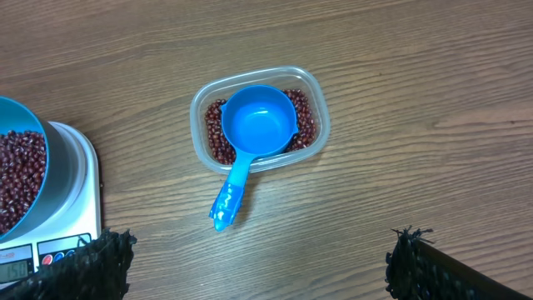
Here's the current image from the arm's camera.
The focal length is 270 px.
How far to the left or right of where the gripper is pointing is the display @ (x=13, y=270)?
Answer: left 312 millimeters
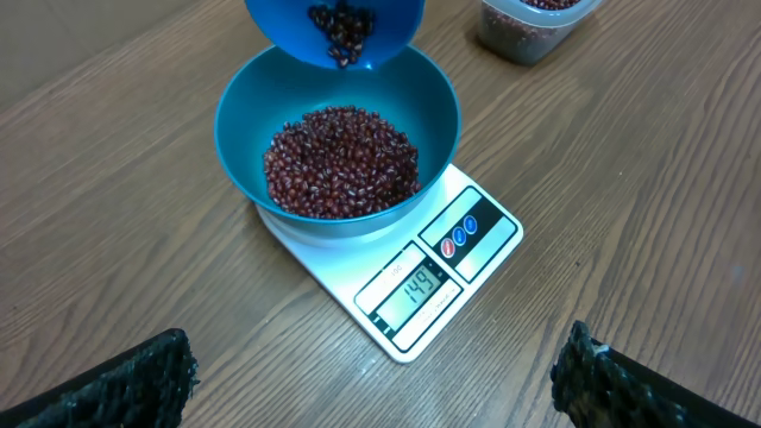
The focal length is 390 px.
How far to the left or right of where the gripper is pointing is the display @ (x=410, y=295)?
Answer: right 22 millimeters
